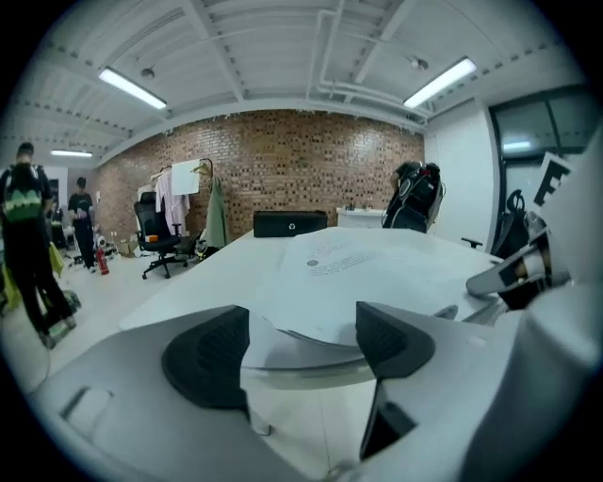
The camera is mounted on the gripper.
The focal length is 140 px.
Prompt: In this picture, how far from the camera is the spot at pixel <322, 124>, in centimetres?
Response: 189.9

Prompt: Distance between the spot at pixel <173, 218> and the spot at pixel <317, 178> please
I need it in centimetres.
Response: 229.2

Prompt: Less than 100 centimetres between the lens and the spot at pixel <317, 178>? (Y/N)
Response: N.

